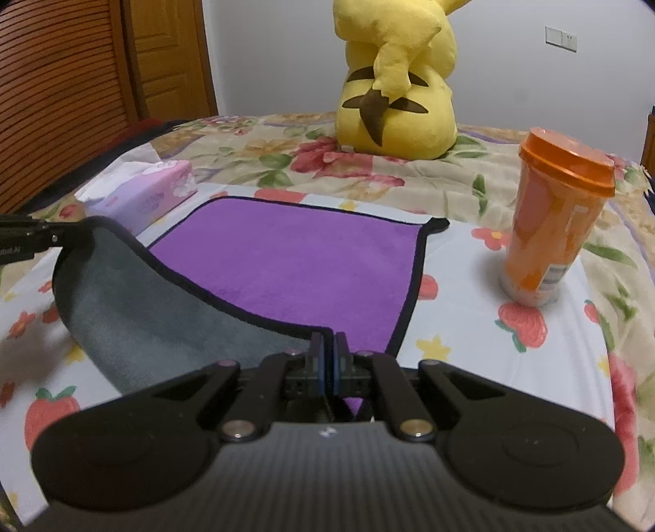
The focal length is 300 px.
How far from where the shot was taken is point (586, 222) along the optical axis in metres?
0.155

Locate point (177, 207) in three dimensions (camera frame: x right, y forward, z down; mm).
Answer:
(-223, 401, -89)

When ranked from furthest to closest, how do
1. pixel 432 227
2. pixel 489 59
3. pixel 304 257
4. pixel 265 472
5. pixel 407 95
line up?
pixel 489 59 > pixel 407 95 > pixel 432 227 > pixel 304 257 > pixel 265 472

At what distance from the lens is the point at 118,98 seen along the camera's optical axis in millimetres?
662

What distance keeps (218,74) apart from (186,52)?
11.26 inches

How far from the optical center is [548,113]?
1.047 metres

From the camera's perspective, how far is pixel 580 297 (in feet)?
0.722

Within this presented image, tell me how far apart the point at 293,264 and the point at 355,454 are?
0.231 m

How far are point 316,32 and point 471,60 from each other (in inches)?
31.52

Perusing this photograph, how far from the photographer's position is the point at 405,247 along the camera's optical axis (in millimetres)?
284

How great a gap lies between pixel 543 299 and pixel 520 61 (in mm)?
1433

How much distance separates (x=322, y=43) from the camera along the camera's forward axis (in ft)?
4.161

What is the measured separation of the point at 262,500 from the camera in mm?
36

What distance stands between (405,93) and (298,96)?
131.4cm

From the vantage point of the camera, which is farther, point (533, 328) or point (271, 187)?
point (271, 187)

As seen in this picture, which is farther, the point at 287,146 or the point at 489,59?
the point at 489,59

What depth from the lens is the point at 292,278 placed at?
26.0cm

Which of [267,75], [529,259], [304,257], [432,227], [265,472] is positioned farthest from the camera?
[267,75]

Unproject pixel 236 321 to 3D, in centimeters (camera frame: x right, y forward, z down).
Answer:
(-5.8, 18.3, 3.3)

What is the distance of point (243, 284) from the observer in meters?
0.257

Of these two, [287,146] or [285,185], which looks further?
[287,146]

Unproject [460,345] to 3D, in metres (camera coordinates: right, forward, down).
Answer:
(0.095, 0.200, 0.056)

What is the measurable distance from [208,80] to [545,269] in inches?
79.80
